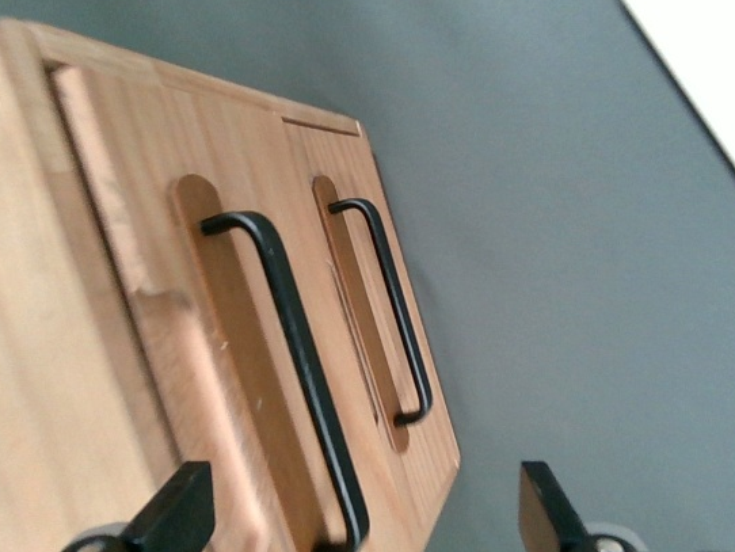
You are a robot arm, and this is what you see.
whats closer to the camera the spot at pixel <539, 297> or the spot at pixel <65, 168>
the spot at pixel <65, 168>
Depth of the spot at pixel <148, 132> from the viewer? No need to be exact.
21 cm
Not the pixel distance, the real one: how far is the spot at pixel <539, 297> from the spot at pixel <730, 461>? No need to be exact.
21 cm
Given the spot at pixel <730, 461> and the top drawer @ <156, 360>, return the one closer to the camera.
the top drawer @ <156, 360>
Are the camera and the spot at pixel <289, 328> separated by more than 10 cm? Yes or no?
yes
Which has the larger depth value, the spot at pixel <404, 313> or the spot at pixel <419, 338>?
the spot at pixel <419, 338>
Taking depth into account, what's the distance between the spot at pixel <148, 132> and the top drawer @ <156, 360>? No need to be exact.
9 cm
